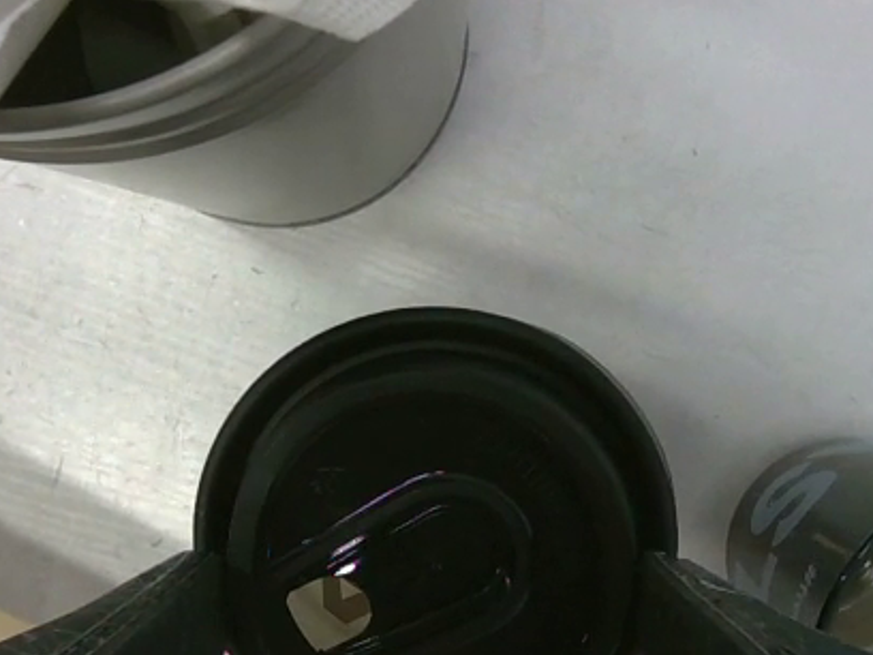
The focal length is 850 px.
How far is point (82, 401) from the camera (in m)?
0.249
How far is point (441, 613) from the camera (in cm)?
14.9
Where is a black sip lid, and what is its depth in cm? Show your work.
Position in the image: (435, 491)
Endpoints: (230, 599), (663, 463)
Size in the image = √((663 − 230)² + (599 − 463)²) = 454 px
Real size ≈ 8.1 cm
Depth = focal length × real size ÷ size in the image = 850 × 8.1 ÷ 454 = 15.2 cm
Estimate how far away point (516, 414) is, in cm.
14.5
